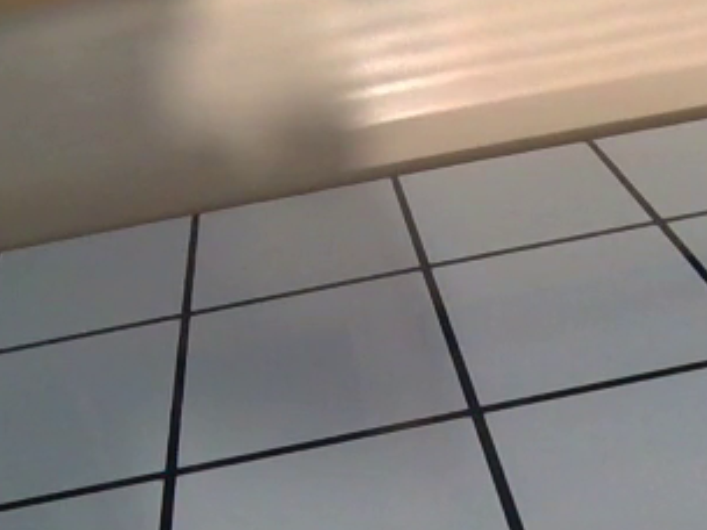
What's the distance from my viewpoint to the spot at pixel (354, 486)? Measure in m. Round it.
0.27m
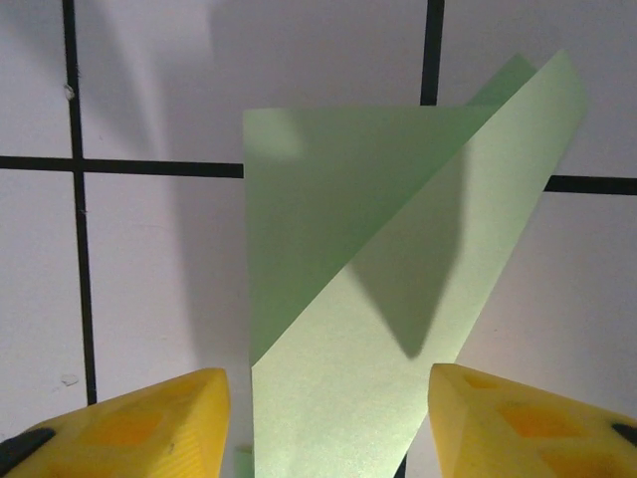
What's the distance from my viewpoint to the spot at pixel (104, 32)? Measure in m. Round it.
0.11m
